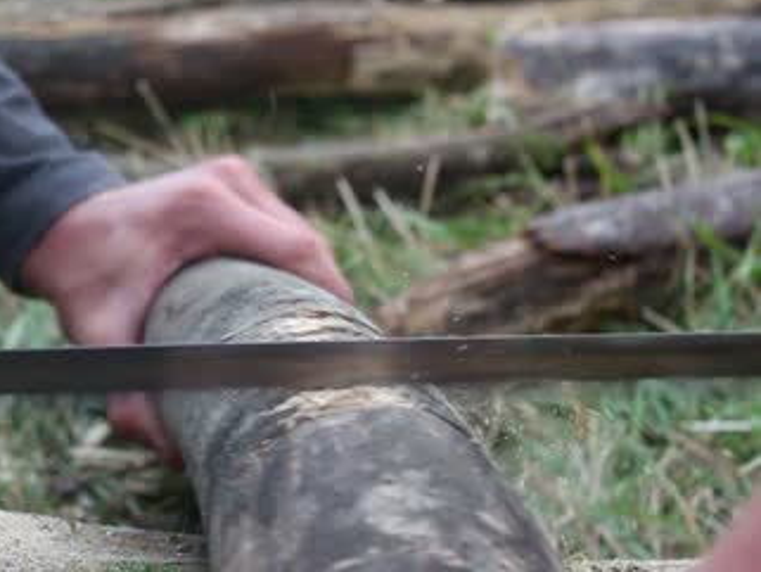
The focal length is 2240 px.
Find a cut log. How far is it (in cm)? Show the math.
Position in the image: (425, 153)
Edge pixels: (131, 176), (672, 110)
Apparent size = √((672 − 131)² + (176 − 110)²) = 545 px
Physical size ≈ 42.0 cm
Depth = focal length × physical size ÷ apparent size = 2240 × 42.0 ÷ 545 = 172.6 cm
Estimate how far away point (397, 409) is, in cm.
77.8
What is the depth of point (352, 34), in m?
1.90
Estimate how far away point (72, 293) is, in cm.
100.6
